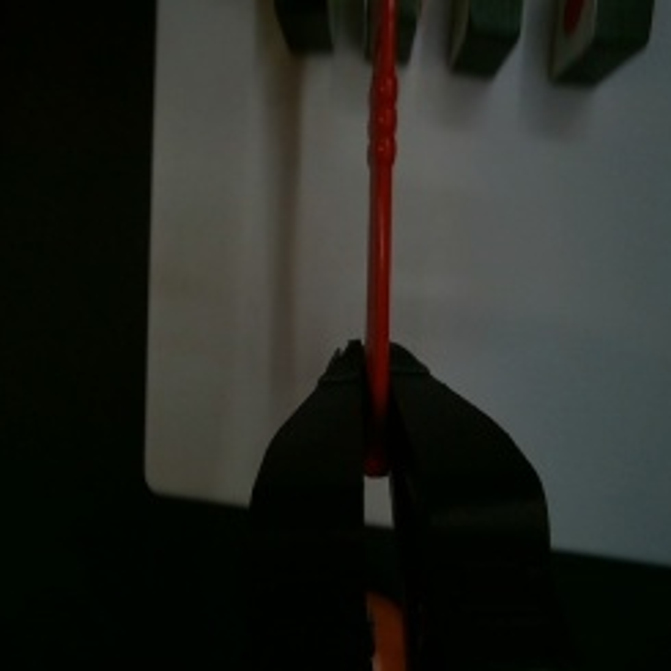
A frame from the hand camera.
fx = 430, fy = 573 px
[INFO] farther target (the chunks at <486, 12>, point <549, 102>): point <549, 102>
